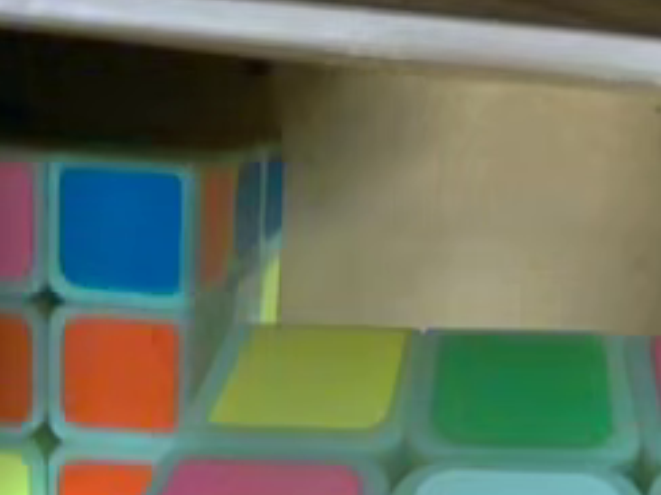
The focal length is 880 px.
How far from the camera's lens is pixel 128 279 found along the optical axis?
118mm

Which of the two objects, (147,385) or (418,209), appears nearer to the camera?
(147,385)

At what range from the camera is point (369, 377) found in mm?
86

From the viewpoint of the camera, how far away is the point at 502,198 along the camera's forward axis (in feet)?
0.542

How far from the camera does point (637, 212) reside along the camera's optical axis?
162 mm

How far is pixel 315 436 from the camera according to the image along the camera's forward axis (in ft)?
0.260

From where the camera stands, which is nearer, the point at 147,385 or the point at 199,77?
the point at 147,385

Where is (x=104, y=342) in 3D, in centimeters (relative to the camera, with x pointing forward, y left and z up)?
(12.0, 2.8, -1.2)

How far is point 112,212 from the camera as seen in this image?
0.117m

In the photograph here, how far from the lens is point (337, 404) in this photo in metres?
0.083

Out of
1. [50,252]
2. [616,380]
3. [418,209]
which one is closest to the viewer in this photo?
[616,380]

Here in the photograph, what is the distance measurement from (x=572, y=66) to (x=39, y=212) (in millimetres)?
74

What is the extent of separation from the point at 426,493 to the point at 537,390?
0.054 feet

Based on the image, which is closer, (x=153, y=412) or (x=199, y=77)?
(x=153, y=412)

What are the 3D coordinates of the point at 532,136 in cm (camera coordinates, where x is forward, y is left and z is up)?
(16.2, -3.8, 2.1)

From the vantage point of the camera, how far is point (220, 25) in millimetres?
71

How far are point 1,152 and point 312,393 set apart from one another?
56 millimetres

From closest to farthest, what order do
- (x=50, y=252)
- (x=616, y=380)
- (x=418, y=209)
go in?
(x=616, y=380)
(x=50, y=252)
(x=418, y=209)

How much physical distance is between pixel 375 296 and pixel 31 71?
0.256 ft

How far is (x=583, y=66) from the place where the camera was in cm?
6.8

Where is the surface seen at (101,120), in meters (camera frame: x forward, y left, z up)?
(0.177, 0.042, 0.024)

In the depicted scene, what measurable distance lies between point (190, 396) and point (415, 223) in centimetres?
6.4

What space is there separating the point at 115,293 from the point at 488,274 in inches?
3.01
